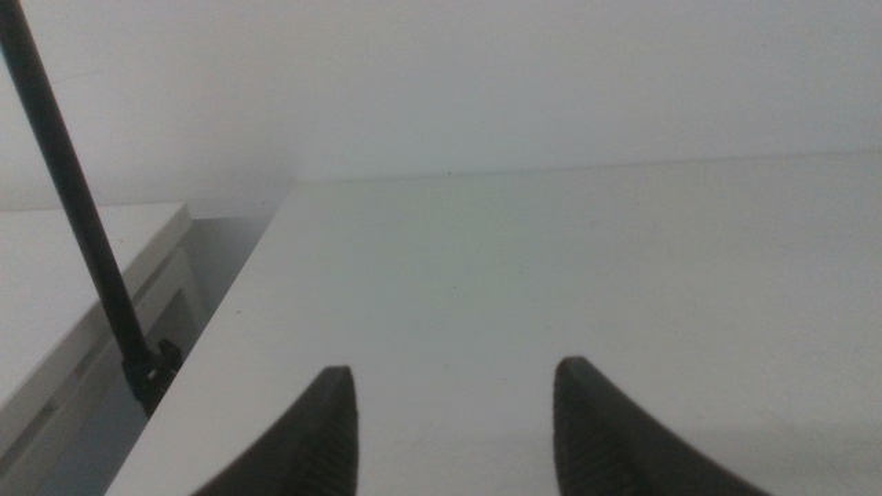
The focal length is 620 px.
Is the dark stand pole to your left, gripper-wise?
Yes.
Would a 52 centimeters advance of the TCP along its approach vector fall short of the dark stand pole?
No.
